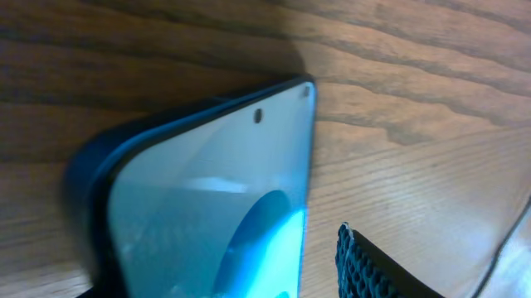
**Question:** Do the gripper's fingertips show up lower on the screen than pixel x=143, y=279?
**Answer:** no

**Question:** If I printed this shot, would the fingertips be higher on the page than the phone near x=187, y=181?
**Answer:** no

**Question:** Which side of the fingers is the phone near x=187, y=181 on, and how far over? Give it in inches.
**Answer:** 0.8 to the left

